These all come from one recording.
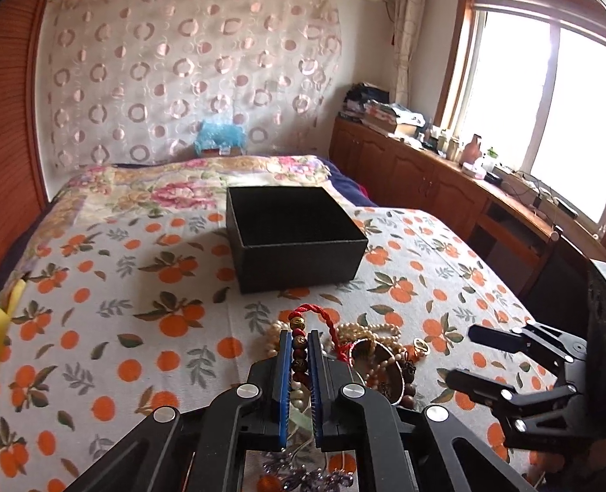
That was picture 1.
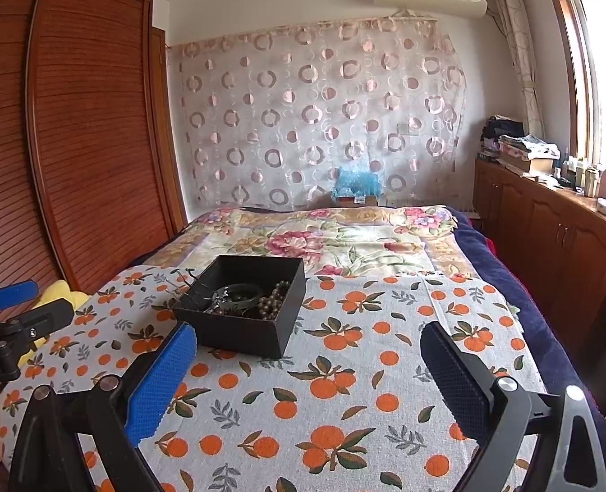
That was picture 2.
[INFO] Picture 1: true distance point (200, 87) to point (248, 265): 1957 mm
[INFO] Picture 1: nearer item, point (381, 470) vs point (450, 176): point (381, 470)
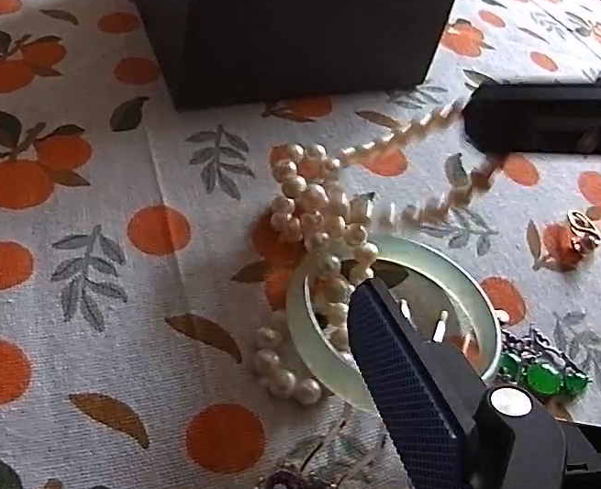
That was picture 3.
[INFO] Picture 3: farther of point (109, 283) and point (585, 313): point (585, 313)
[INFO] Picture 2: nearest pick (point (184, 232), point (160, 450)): point (160, 450)
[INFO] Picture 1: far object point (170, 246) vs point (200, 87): point (200, 87)
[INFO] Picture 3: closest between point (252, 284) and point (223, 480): point (223, 480)
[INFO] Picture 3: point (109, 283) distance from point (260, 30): 109 mm
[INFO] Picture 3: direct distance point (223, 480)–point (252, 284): 64 mm
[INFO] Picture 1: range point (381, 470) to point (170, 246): 311 mm
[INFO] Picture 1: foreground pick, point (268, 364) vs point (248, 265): point (268, 364)
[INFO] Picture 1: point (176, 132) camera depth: 1733 mm
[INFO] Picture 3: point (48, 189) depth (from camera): 182 mm
